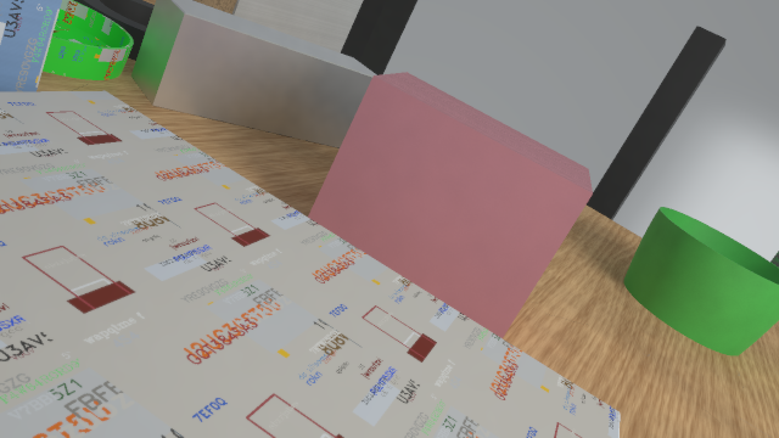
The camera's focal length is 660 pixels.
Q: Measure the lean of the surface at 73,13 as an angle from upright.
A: 3 degrees
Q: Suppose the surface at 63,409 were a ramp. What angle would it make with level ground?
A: 0 degrees
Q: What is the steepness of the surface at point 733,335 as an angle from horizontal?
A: 80 degrees
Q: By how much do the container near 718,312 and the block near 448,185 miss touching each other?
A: 170 mm
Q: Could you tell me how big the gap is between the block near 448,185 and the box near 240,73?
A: 103 mm
